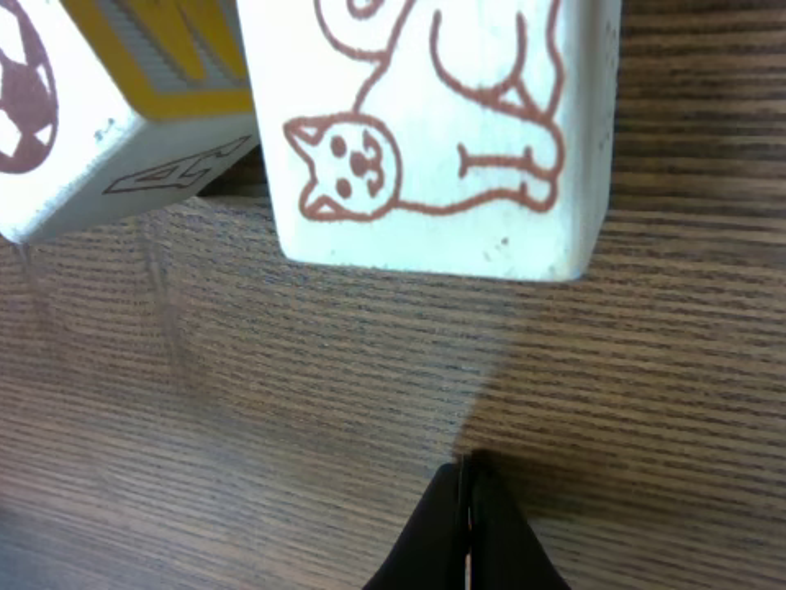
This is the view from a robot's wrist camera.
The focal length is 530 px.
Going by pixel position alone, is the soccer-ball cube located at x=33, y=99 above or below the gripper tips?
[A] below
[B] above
[B]
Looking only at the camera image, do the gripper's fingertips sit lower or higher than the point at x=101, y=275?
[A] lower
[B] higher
[A]
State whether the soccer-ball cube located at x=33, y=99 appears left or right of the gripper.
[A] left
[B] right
[A]
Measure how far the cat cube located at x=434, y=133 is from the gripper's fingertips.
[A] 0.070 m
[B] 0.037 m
[A]
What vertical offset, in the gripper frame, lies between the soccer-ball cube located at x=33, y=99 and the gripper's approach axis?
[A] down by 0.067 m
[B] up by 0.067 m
[B]
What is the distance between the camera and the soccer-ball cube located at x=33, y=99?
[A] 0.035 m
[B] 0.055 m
[B]
